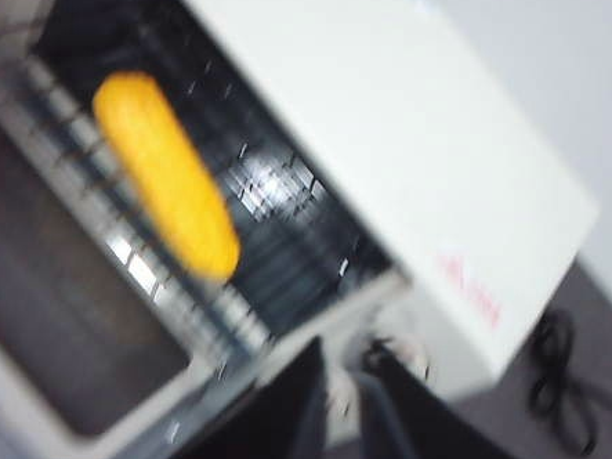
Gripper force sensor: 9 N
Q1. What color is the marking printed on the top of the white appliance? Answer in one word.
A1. Red

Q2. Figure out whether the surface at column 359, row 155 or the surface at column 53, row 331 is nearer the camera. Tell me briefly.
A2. That would be the surface at column 359, row 155.

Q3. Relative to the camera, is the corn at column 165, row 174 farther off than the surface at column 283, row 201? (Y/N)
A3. N

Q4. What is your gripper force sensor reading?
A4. It reads 9 N.

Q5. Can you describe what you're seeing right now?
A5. I see a blurry, tilted view of a white toaster oven with its door open and a long yellow-orange object lying on the rack, with dark gripper fingers at the bottom edge and a black cord off to the right.

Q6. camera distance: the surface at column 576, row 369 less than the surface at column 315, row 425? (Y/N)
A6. N

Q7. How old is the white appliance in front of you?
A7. I can't tell its age from the photo.

